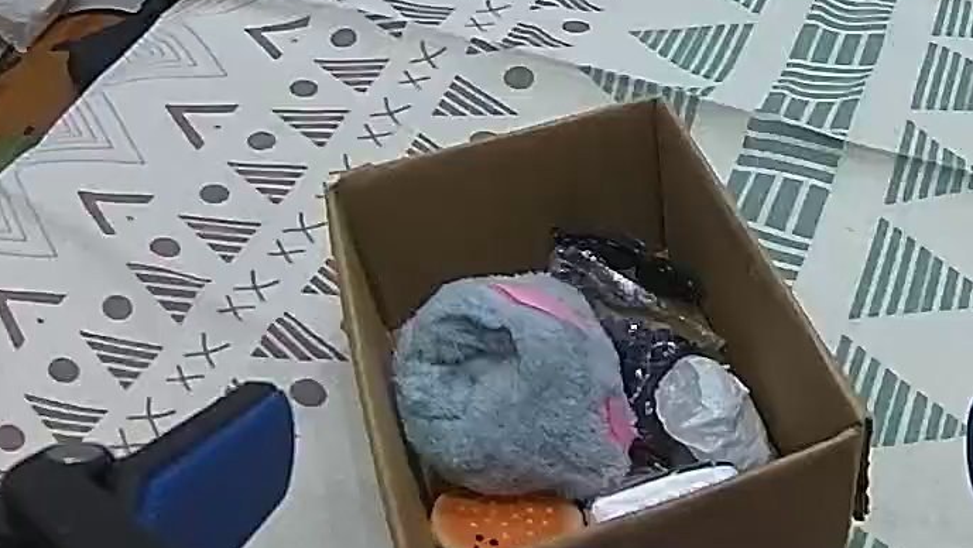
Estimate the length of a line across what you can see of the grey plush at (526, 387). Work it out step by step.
True size ≈ 8.3 cm
Opposite edges: (396, 392), (620, 385)
Apparent size = √((620 − 396)² + (392 − 385)²) = 224 px
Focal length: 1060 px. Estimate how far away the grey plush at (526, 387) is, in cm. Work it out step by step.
Depth = focal length × true size ÷ apparent size = 1060 × 8.3 ÷ 224 = 39.3 cm
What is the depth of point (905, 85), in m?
0.610
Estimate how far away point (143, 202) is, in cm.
53.9
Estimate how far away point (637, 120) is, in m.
0.466
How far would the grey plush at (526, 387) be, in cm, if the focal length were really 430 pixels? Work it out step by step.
Depth = focal length × true size ÷ apparent size = 430 × 8.3 ÷ 224 = 15.9 cm
